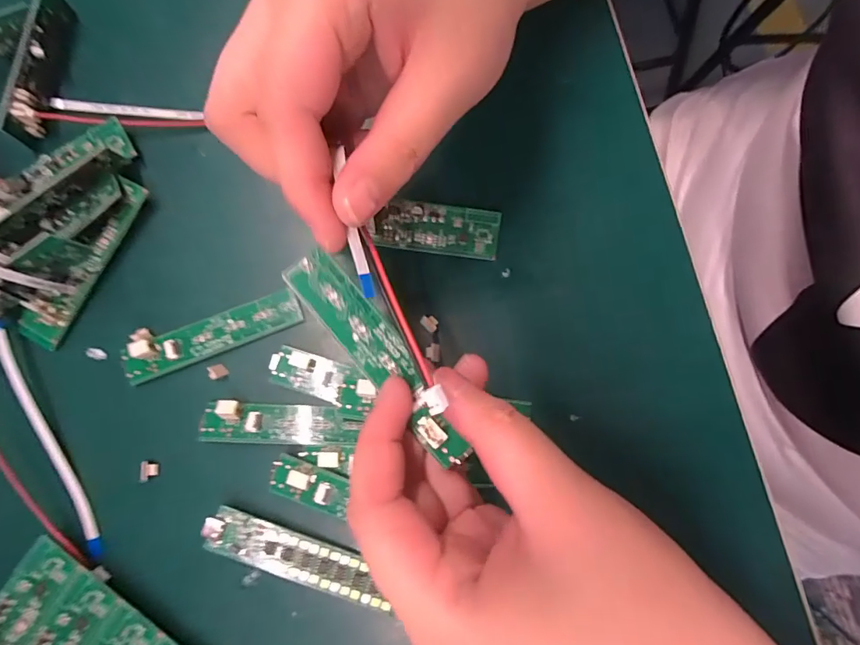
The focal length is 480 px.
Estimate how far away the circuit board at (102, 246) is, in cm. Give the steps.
Edges: (132, 181), (33, 341)
Actual size ≈ 8.9 cm
Size in pixels = √((132 - 33)² + (341 - 181)²) = 188 px
Distance = focal length · actual size / size in pixels = 480 · 8.9 / 188 = 22.7 cm
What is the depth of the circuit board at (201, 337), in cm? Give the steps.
Edges: (121, 363), (295, 298)
Actual size ≈ 8.6 cm
Size in pixels = √((295 - 121)² + (363 - 298)²) = 186 px
Distance = focal length · actual size / size in pixels = 480 · 8.6 / 186 = 22.2 cm
